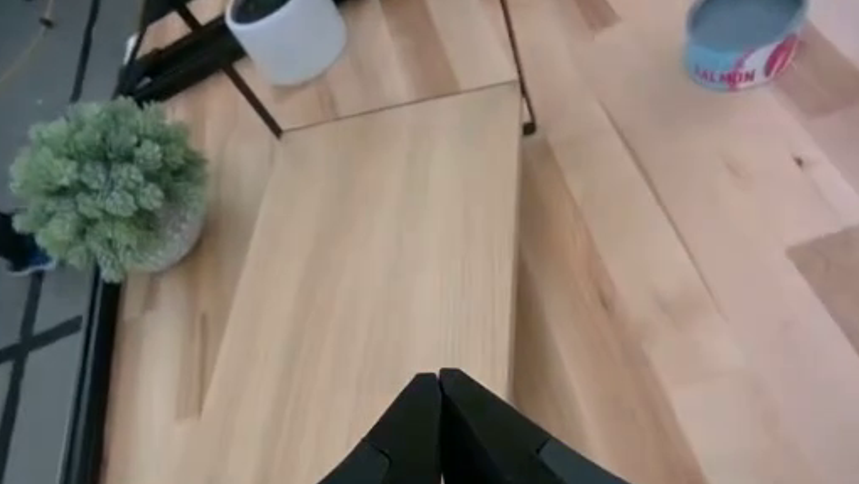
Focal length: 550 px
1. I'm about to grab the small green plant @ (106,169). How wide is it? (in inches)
5.3
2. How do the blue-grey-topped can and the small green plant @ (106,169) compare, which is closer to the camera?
blue-grey-topped can
